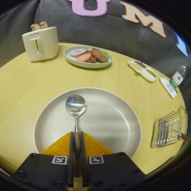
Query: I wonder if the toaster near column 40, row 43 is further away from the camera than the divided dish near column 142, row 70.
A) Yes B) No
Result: B
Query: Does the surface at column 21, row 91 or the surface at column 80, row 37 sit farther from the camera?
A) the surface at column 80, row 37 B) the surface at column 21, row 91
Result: A
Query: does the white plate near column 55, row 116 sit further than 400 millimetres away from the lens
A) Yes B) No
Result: B
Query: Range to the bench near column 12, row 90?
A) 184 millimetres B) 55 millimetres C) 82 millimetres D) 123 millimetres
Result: A
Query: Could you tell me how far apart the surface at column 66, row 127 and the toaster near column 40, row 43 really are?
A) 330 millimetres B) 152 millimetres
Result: A
